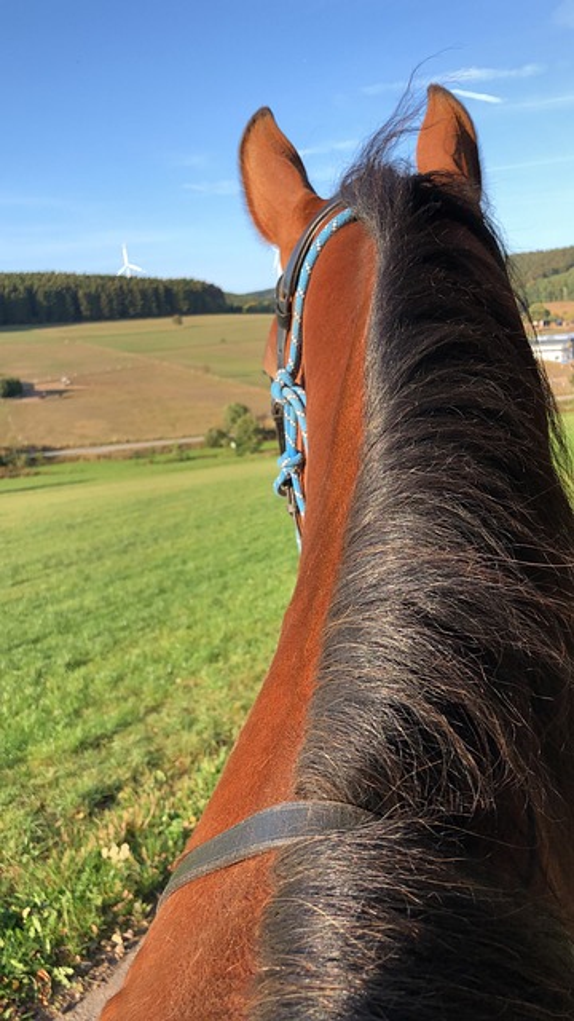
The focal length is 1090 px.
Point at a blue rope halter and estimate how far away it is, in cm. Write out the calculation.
Location: (290, 369)
Edge pixels: (300, 547), (322, 209)
Span in pixels = sqrt((322 - 300)^2 + (547 - 209)^2) = 339 px
Real span: about 29.0 cm
Distance = focal length * real span / span in pixels = 1090 * 29.0 / 339 = 93.2 cm
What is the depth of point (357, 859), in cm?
55.4
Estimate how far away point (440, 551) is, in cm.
62.7
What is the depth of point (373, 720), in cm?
59.7
